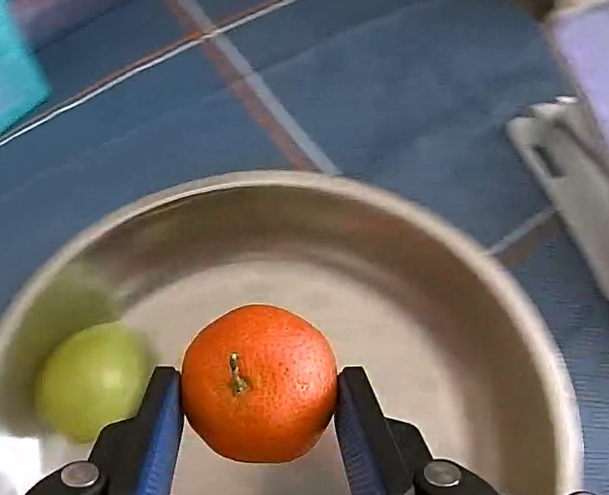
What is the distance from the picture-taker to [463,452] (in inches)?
6.68

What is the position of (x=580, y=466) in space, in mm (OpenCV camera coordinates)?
(112, 86, 163)

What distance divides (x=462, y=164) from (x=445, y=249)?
2.78 inches

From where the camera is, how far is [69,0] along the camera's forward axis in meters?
0.305

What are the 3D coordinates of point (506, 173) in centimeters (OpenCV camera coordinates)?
(9.9, -3.6, 22.8)

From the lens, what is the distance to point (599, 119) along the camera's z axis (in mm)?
159

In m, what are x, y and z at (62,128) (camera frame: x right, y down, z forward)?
(-0.145, -0.073, 0.270)

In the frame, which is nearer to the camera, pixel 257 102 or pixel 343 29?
pixel 257 102

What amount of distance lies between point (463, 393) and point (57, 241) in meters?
0.200

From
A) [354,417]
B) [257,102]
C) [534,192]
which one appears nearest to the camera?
[354,417]

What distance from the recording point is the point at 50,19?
12.07 inches

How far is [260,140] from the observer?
0.248m

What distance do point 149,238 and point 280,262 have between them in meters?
0.056

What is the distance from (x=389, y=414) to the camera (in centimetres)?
18.2

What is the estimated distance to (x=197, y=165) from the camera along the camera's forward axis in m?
0.244

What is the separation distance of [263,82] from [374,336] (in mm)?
156

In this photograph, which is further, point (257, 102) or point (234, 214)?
point (257, 102)

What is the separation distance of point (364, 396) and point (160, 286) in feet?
0.430

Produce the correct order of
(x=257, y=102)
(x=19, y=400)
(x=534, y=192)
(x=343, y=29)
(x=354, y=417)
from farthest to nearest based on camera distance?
(x=343, y=29)
(x=257, y=102)
(x=534, y=192)
(x=19, y=400)
(x=354, y=417)

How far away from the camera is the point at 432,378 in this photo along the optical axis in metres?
0.185

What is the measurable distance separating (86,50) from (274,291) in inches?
9.14

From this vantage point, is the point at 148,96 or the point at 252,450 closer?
the point at 252,450

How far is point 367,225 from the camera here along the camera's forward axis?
0.639 ft
